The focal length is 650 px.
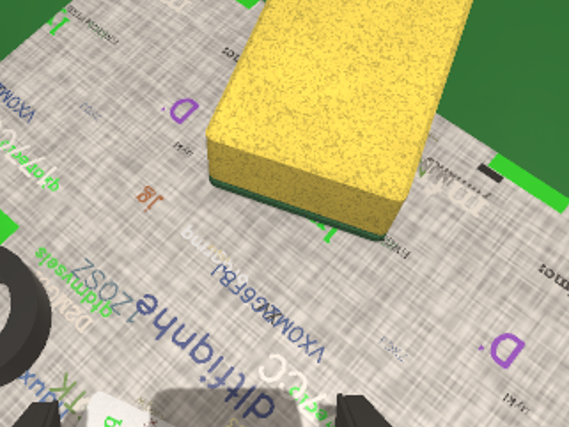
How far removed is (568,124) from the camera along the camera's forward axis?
27.8cm

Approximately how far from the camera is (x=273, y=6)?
24.7 centimetres

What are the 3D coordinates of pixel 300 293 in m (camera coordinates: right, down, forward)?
(0.005, 0.030, 0.240)

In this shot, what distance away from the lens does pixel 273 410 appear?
22.1 cm

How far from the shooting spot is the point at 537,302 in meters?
0.245

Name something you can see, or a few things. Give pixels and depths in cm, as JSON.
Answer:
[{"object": "sponge", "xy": [342, 78], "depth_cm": 23.5}]

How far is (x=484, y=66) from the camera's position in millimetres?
288

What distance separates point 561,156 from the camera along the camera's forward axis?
27.2cm

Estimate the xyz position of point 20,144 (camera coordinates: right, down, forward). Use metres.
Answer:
(-0.110, -0.029, 0.258)

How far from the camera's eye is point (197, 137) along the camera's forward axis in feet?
0.870

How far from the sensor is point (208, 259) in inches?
9.57
